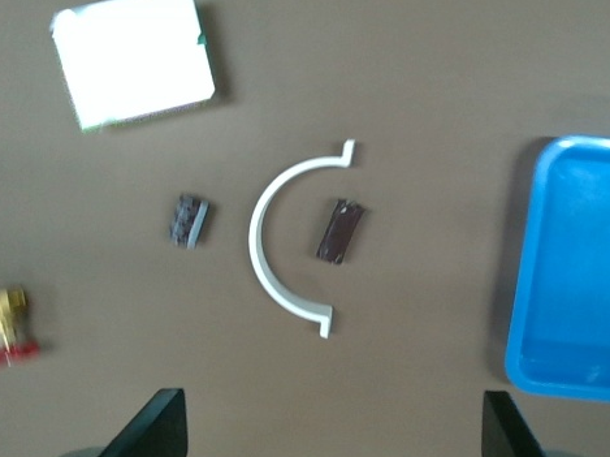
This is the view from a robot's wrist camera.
Up/down (gripper camera) from the gripper axis to the electrolytic capacitor @ (186,221): up
left/right shift for the electrolytic capacitor @ (186,221) (inches): left: 6.5
the electrolytic capacitor @ (186,221) depth value (inches): 19.4
